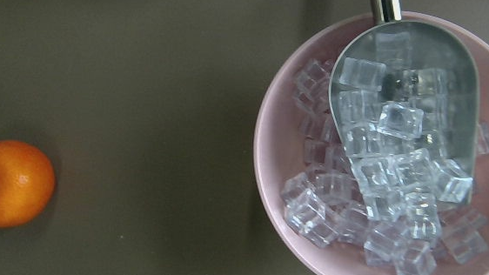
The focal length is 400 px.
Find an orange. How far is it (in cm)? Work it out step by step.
Pixel: (23, 176)
Endpoints: (23, 142), (23, 223)
Size in the image = 223 - 142 = 81 px
Real size: about 6.9 cm
Depth = focal length * real size / size in the image = 400 * 6.9 / 81 = 34.1 cm
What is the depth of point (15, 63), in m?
0.385
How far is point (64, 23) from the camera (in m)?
0.387
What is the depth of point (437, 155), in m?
0.285
